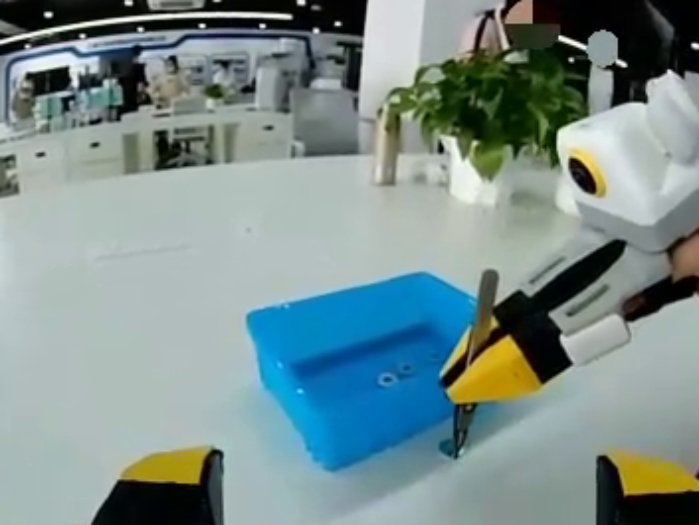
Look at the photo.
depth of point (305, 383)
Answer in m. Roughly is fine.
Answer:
0.30
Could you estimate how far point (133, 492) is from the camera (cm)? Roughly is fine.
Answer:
8
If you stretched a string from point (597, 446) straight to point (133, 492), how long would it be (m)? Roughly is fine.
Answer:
0.28
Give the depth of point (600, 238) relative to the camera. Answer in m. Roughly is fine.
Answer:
0.21
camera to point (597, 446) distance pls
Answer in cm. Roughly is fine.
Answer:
23
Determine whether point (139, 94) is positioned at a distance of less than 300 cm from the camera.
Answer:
no
